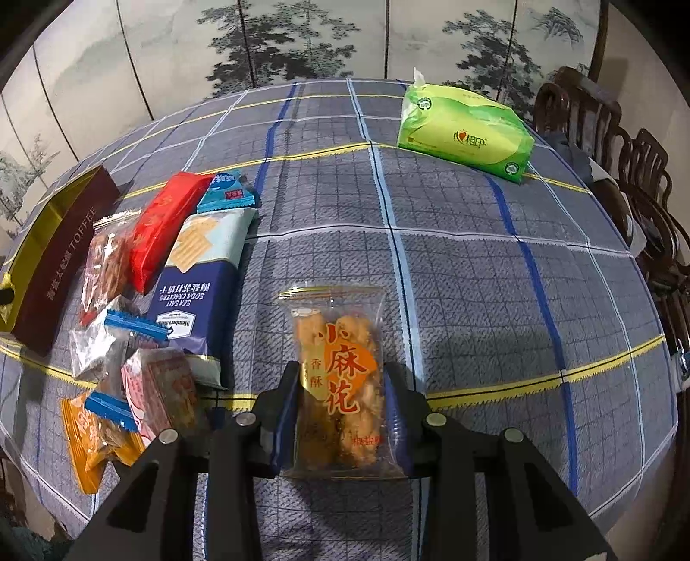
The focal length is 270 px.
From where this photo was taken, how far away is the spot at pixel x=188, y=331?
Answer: about 12.3 cm
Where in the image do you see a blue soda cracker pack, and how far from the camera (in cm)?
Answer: x=199, y=281, 14.0 cm
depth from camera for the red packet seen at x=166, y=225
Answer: about 16.2 cm
